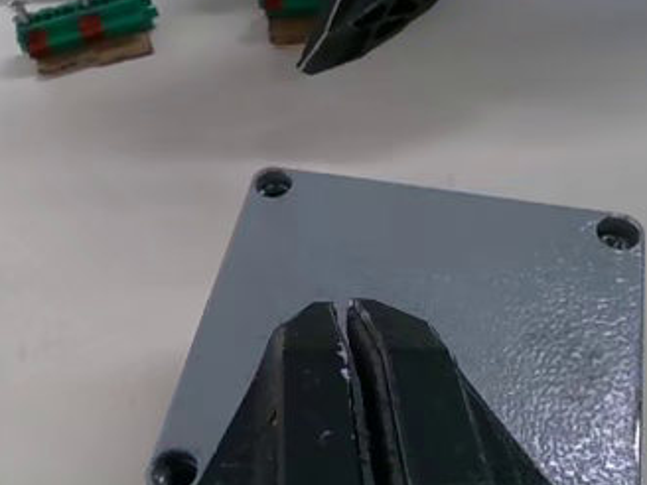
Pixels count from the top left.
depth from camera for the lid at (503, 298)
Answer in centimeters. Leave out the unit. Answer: 13.4
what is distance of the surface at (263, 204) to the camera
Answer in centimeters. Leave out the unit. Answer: 14.9
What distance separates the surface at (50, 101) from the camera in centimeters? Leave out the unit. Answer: 26.0
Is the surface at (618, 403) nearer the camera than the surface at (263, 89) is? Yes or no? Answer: Yes.
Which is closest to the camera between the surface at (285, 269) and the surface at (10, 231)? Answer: surface at (285, 269)
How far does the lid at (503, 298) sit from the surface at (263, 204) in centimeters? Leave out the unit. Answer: 4.8
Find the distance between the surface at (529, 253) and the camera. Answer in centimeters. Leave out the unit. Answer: 14.0
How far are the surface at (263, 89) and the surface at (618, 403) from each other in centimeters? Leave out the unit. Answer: 16.5
